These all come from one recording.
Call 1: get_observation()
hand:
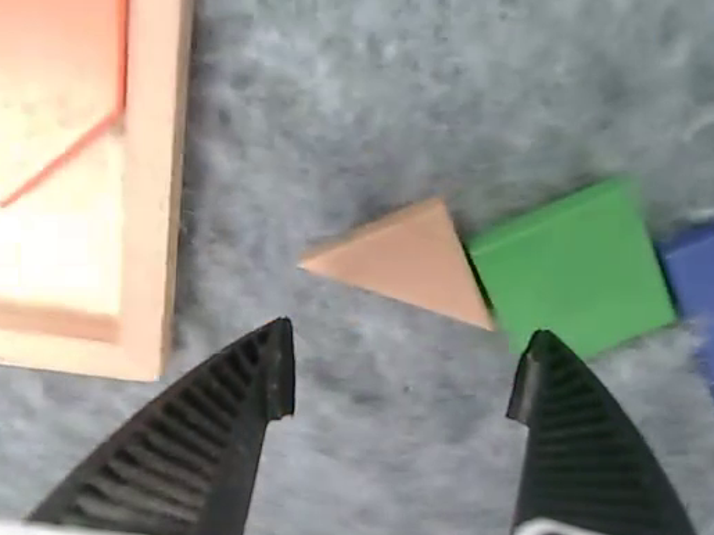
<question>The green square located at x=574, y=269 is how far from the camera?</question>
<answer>roughly 5.5in</answer>
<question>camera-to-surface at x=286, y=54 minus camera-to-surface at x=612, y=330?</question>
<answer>roughly -0.9in</answer>
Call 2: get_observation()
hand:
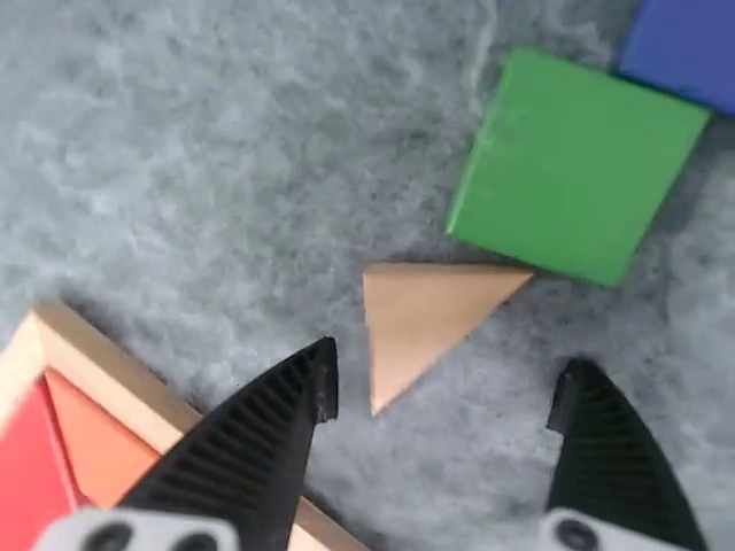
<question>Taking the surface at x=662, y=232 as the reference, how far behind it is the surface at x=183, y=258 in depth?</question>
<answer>roughly 0.8in</answer>
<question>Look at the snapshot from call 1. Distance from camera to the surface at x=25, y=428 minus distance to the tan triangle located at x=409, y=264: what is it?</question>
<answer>roughly 1.1in</answer>
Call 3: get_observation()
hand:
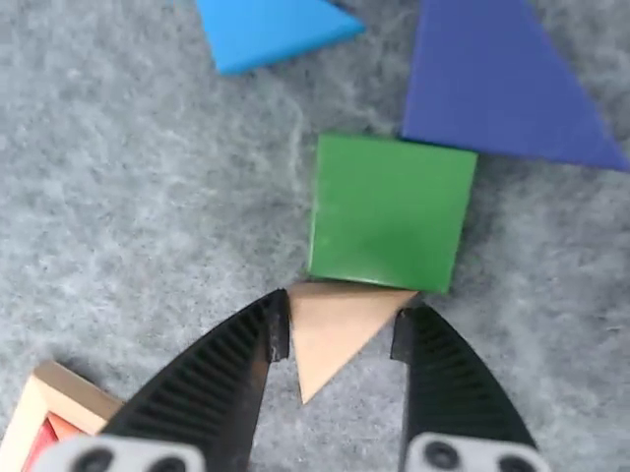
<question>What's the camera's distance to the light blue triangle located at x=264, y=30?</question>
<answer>roughly 3.8in</answer>
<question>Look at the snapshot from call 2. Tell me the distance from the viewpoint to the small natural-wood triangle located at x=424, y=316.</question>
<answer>roughly 4.3in</answer>
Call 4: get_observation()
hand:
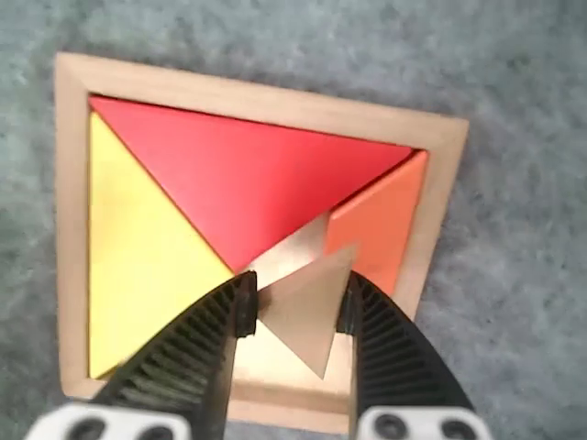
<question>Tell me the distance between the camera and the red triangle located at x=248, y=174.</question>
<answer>roughly 5.1in</answer>
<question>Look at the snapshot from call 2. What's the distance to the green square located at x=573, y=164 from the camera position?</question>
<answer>roughly 3.7in</answer>
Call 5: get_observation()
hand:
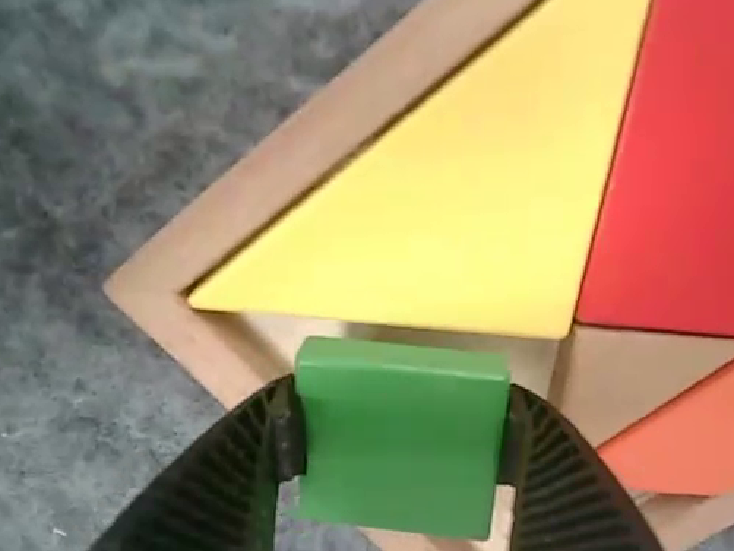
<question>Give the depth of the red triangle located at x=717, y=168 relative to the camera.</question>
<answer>roughly 4.5in</answer>
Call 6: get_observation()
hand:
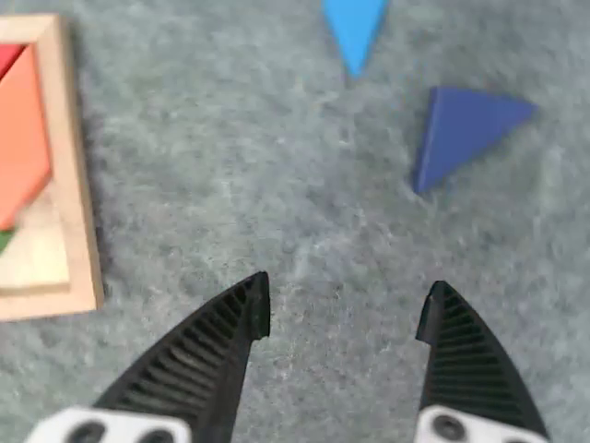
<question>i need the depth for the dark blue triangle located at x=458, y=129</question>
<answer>roughly 7.3in</answer>
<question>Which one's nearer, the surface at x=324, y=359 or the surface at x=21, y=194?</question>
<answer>the surface at x=21, y=194</answer>
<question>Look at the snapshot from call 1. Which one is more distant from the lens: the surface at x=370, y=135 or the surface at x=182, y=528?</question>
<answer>the surface at x=370, y=135</answer>
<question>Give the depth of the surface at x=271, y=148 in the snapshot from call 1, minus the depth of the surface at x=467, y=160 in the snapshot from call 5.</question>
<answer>0.8in</answer>
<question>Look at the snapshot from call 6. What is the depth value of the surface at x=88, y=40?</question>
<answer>roughly 6.9in</answer>
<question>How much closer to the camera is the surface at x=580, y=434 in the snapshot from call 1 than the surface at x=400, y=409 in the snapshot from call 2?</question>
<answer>1.2in</answer>
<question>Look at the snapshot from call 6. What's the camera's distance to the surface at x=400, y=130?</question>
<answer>roughly 7.5in</answer>
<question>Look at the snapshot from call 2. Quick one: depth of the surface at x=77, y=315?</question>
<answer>roughly 5.2in</answer>
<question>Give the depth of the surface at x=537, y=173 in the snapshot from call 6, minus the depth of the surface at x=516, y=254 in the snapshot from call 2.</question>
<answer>3.7in</answer>
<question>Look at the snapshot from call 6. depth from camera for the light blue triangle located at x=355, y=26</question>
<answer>roughly 7.0in</answer>
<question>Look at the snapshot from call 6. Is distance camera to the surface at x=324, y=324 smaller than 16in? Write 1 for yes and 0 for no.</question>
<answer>1</answer>
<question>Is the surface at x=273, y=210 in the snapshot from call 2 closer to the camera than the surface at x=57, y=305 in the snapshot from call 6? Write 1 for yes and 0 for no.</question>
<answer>1</answer>
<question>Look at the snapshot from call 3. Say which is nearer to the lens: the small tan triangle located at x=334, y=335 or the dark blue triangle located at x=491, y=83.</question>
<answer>the dark blue triangle</answer>
